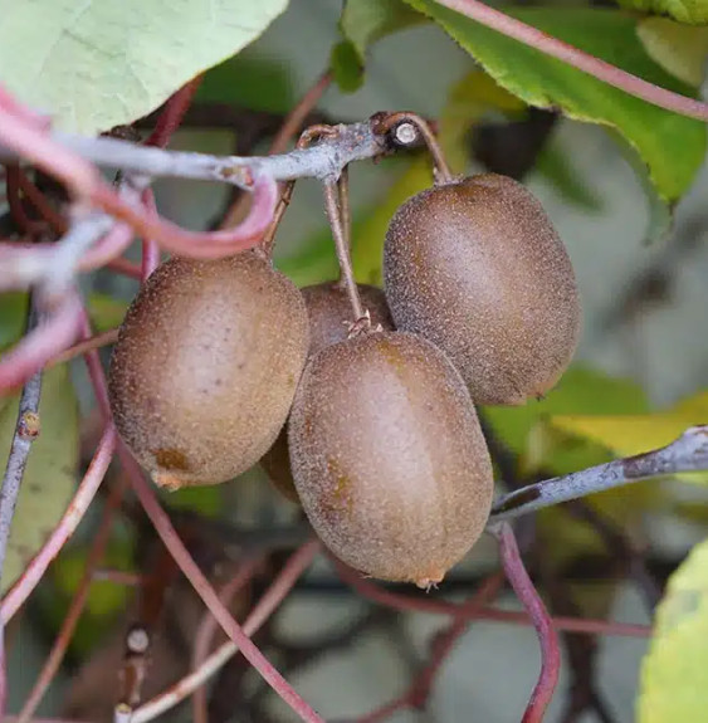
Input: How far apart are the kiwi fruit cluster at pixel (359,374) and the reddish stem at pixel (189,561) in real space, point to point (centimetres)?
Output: 7.8
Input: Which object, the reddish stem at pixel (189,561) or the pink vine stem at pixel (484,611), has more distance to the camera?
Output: pink vine stem
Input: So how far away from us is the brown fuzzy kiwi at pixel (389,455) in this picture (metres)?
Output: 0.369
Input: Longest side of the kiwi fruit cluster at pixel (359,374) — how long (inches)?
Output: 4.2
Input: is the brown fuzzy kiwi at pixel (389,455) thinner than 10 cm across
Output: Yes.
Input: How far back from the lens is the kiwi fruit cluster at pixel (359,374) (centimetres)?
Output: 37.8
